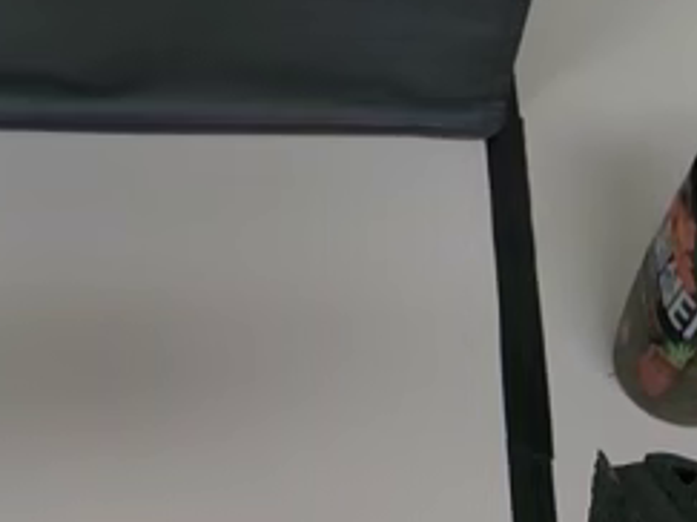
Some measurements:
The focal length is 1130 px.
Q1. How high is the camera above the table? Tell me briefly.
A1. The lens's height over the table is 43.6 centimetres.

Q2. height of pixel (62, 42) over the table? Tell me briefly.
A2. Measured up from the table, pixel (62, 42) is at 5.2 centimetres.

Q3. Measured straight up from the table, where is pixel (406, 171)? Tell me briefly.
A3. Measured up from the table, pixel (406, 171) is at 0.0 centimetres.

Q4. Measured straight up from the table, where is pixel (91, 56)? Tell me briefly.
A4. Relative to the table, the height of pixel (91, 56) is 4.2 centimetres.

